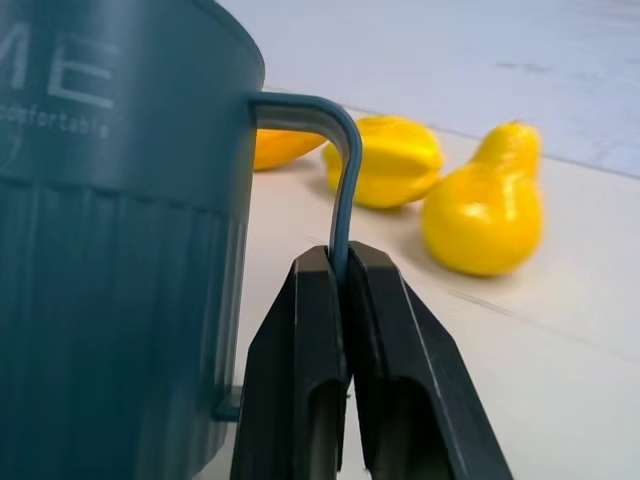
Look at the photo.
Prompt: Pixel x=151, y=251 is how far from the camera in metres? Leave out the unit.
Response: 0.07

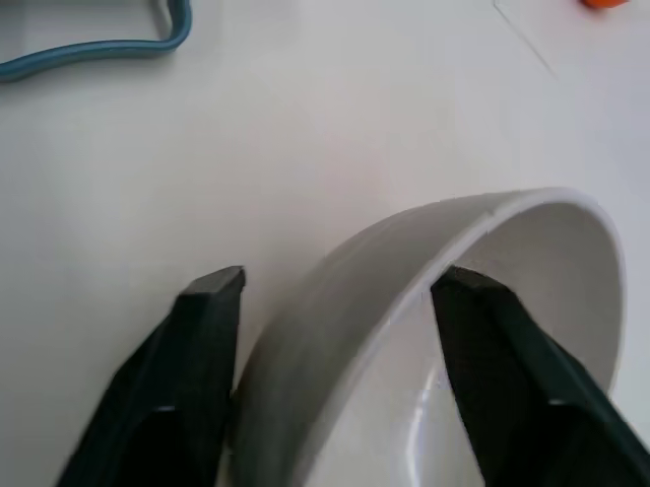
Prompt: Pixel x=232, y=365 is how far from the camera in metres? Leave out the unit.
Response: 0.08

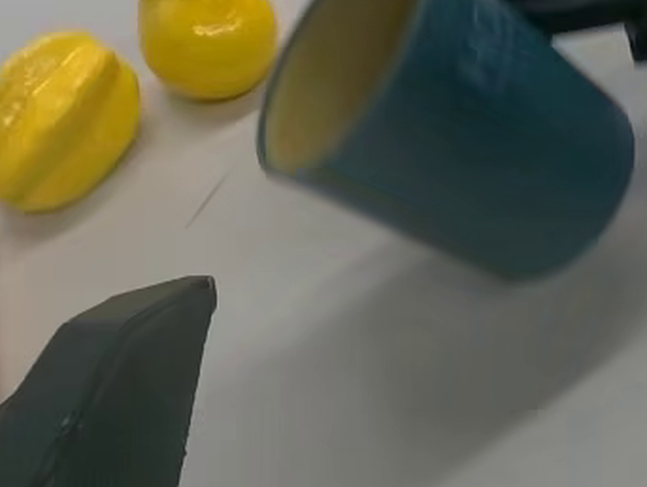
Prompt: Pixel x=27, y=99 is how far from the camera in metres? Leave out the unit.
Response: 0.39

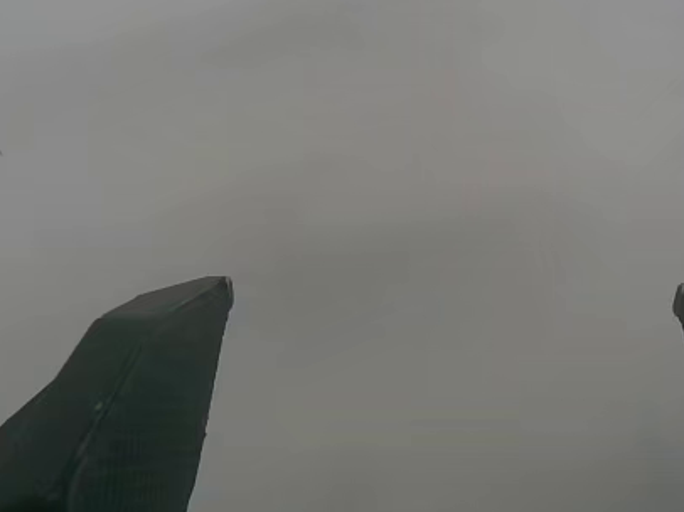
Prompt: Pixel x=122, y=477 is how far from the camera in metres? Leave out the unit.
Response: 0.07

